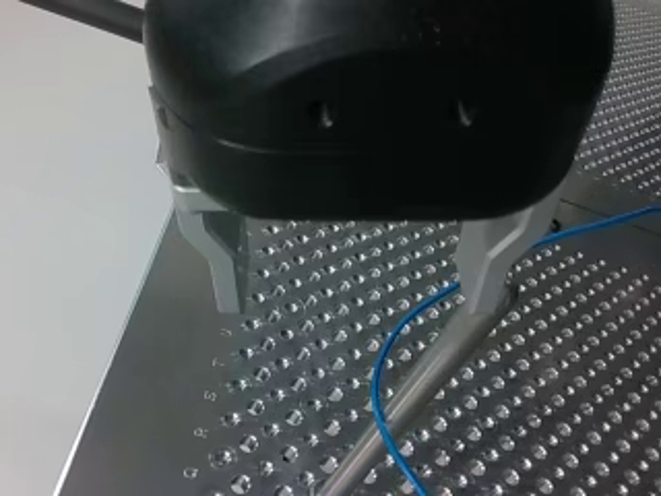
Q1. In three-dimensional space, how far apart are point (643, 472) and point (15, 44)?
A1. about 534 mm

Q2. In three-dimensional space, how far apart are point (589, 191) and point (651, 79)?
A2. about 371 mm

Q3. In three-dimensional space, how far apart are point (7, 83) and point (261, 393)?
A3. about 308 mm

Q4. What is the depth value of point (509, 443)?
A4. about 349 mm

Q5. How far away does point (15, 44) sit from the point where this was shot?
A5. about 495 mm

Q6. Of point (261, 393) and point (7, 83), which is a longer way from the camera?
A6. point (7, 83)

